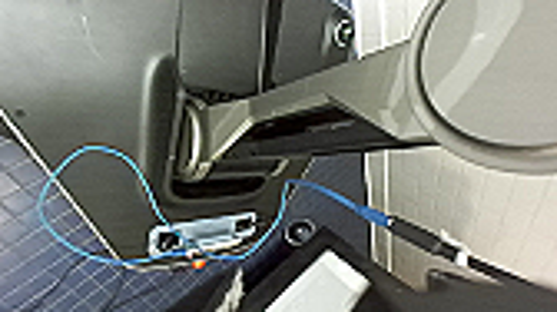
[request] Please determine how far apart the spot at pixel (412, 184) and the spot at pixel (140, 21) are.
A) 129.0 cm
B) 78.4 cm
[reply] A
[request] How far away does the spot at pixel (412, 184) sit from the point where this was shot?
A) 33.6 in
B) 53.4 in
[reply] B
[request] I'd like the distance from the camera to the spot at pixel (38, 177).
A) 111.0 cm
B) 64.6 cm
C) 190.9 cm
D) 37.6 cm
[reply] B
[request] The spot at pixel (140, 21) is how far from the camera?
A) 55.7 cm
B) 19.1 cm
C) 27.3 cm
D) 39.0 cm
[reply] D
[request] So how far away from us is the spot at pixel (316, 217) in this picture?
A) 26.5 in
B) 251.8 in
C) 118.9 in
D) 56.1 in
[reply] D
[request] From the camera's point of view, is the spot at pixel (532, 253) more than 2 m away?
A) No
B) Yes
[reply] A
